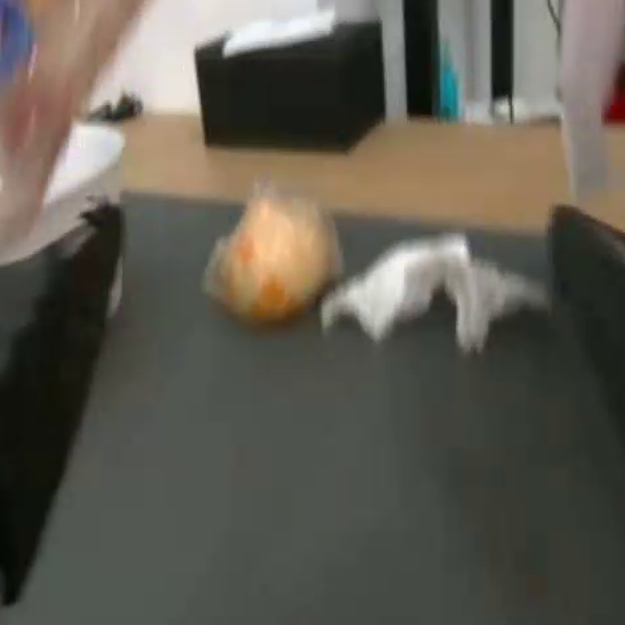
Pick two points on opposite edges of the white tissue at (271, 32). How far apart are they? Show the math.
Real size ≈ 13.4 cm
Opposite edges: (224, 42), (335, 20)
Size in the image = √((335 - 224)² + (42 - 20)²) = 113 px
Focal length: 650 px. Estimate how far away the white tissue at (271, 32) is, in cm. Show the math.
Distance = focal length · real size / size in the image = 650 · 13.4 / 113 = 77.1 cm
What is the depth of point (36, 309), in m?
0.103
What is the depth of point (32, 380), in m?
0.097
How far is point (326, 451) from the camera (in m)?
0.346
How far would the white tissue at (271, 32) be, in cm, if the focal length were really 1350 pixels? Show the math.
Distance = focal length · real size / size in the image = 1350 · 13.4 / 113 = 160.1 cm
